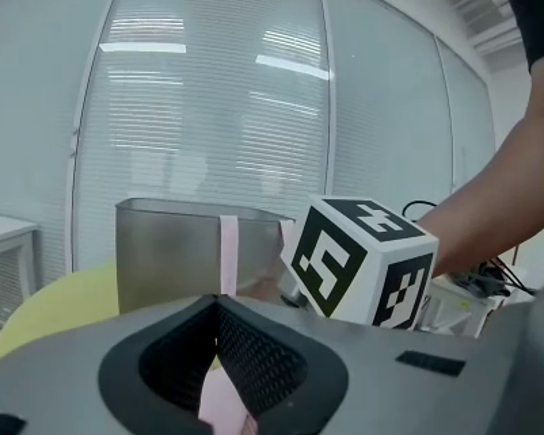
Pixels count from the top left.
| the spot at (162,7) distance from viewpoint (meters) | 0.56 |
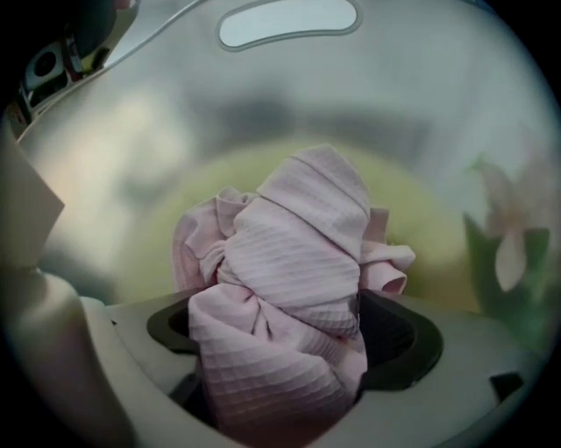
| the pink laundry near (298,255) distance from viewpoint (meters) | 0.08 |
